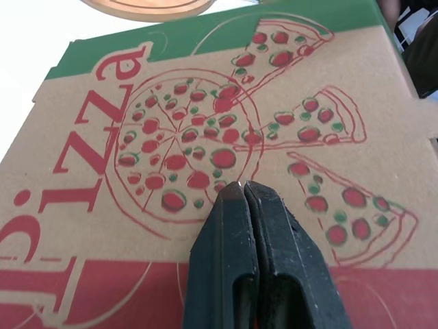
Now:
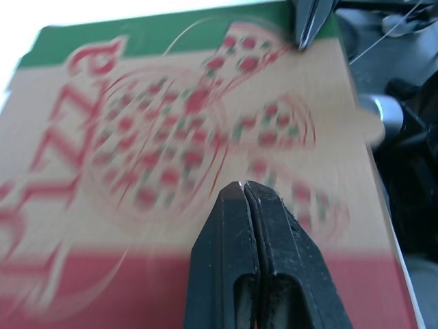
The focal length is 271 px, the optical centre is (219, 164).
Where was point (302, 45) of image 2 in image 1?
moved
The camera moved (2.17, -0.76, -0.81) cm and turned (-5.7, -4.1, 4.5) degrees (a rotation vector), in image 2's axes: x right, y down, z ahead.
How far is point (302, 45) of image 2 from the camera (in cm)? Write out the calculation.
Match in image 1: it moved, so can't triangulate
Depth ≈ 14.9 cm
